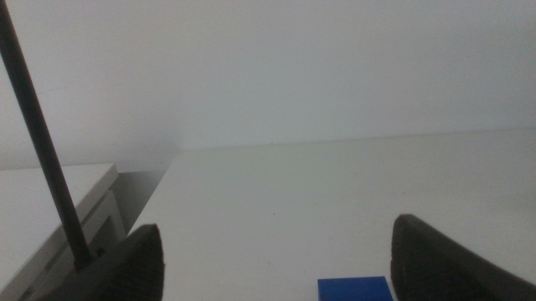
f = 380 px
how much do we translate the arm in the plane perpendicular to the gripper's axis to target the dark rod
Move 24.5 centimetres to the left and 2.9 centimetres up.
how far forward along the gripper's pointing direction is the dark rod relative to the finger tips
27.2 centimetres ahead.
